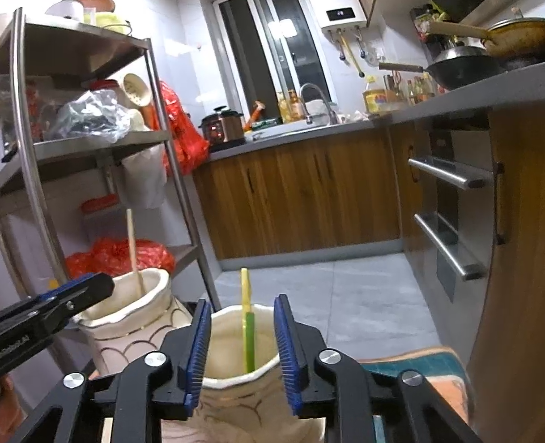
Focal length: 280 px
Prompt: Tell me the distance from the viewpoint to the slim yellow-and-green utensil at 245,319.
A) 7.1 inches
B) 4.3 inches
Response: A) 7.1 inches

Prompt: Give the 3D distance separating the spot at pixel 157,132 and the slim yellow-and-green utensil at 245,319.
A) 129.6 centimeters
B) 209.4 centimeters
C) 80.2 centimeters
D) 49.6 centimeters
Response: C) 80.2 centimeters

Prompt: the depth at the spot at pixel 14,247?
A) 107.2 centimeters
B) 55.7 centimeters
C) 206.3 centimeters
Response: B) 55.7 centimeters

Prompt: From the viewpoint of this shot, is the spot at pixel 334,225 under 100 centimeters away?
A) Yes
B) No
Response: B) No

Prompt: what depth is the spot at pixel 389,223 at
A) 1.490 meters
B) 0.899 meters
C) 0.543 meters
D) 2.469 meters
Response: A) 1.490 meters

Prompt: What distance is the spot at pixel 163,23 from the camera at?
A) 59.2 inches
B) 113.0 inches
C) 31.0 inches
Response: A) 59.2 inches

